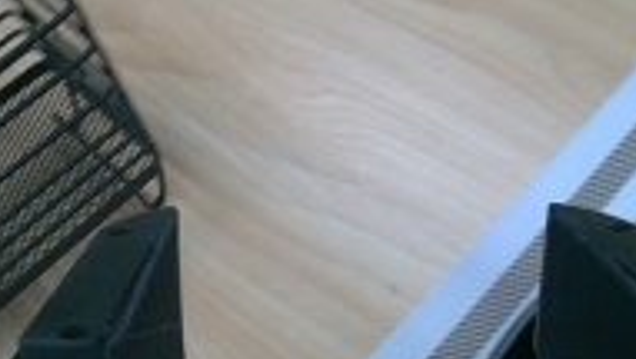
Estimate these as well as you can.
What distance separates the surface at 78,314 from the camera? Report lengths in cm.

7.2 centimeters.

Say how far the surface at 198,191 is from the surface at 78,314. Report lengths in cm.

21.5 centimeters.

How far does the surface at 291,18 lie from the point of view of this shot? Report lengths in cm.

33.0 centimeters.

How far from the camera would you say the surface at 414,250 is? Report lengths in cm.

25.9 centimeters.

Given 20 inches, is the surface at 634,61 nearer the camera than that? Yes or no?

Yes.

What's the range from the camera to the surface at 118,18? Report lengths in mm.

347 millimeters.

